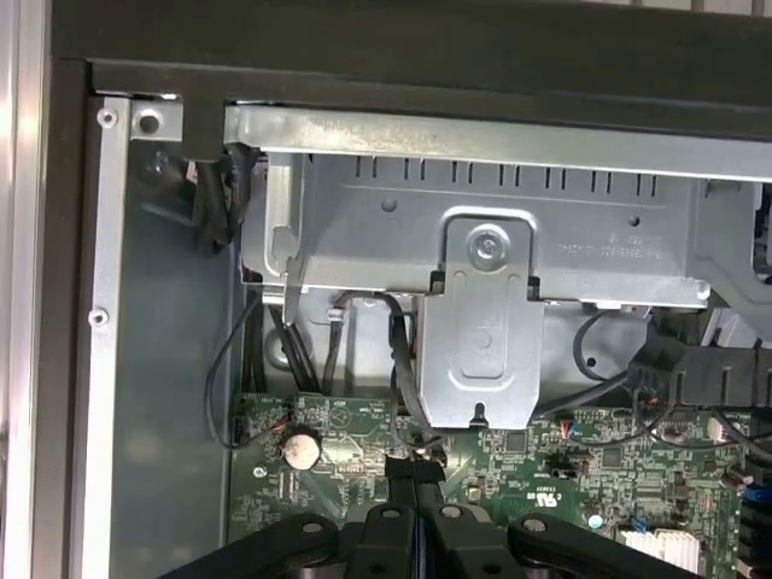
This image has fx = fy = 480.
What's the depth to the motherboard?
28.5 cm

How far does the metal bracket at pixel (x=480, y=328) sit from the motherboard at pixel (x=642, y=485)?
17.9 cm

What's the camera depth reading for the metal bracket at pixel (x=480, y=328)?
19.4 cm

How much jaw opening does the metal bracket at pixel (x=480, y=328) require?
5.0 cm

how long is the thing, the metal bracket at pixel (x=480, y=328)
8.3 cm

